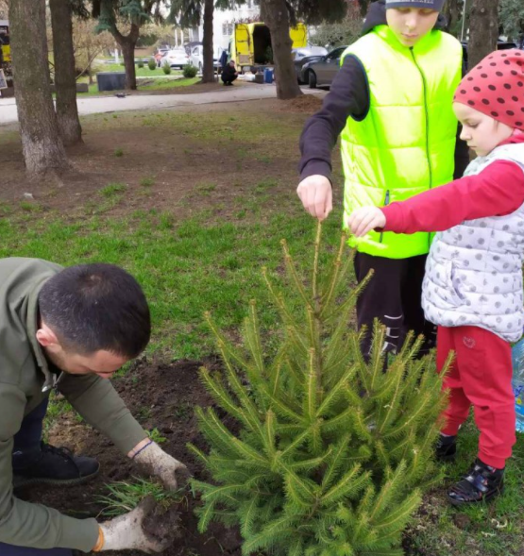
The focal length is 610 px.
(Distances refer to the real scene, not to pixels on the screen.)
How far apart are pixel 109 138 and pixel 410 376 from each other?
10.0 metres

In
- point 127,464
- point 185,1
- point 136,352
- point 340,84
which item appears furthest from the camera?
point 185,1

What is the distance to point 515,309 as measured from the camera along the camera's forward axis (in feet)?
7.27

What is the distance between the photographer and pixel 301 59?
24867mm

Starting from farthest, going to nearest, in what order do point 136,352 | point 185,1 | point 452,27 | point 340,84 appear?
point 452,27
point 185,1
point 340,84
point 136,352

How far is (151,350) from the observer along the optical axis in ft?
12.2

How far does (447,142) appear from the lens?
2.41m

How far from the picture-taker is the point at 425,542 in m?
2.32

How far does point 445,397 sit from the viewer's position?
2.15 metres

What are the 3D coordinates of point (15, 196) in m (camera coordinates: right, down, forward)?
(-2.88, -0.95, 7.26)

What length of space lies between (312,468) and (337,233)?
156 inches

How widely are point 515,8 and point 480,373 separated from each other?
116 ft

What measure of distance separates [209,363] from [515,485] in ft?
5.66

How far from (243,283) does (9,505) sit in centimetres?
289

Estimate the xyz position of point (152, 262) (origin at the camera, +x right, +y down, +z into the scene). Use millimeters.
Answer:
(-901, -126, 5091)

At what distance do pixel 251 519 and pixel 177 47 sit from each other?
6252 centimetres

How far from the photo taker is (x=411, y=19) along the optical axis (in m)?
2.16

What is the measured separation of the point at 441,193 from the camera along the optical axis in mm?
1899

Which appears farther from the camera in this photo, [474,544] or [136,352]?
[474,544]

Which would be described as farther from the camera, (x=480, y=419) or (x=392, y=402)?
(x=480, y=419)

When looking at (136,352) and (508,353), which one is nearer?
(136,352)

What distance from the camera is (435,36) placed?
2.35 metres

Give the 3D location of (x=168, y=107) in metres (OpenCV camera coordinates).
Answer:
(-2.63, -4.81, 17.24)
